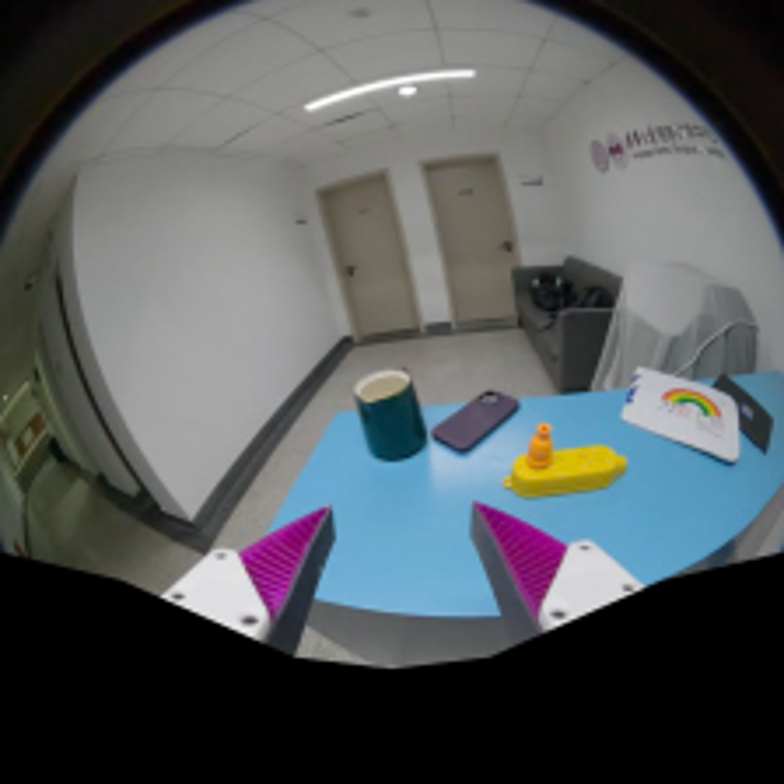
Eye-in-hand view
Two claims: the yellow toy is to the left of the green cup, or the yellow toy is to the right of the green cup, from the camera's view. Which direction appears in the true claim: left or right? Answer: right
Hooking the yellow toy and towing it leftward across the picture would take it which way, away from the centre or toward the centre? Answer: toward the centre
